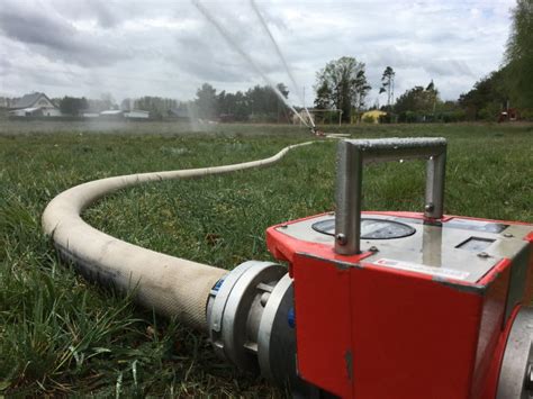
<question>how wide the metal carrying handle at [381, 154] is?</question>
<answer>Probably around 113 millimeters.</answer>
<question>How long does the round gauge dial at [370, 228] measure from end to end?</question>
<answer>It comes to about 103 millimeters.</answer>
<question>what's the real distance the round gauge dial at [370, 228] to the white label on pump at [423, 269]</question>
<answer>Close to 129 millimeters.</answer>
<question>How far is the metal carrying handle at [381, 154] from where the picture was taken?</question>
<answer>It's roughly 607 millimeters from the lens.</answer>
<question>Can u tell how long the white label on pump at [423, 269] is</question>
<answer>It measures roughly 77 millimeters.</answer>
